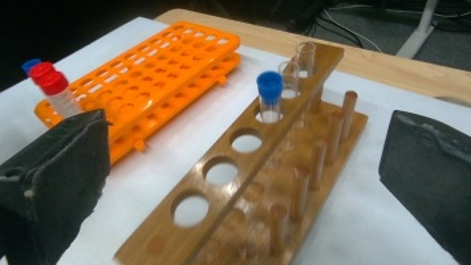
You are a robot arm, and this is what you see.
Between the blue-capped tube near (269, 80) and the red cap near (53, 82), the nearer to the camera turns out to be the blue-capped tube.
The blue-capped tube near (269, 80) has a width of 1.3cm.
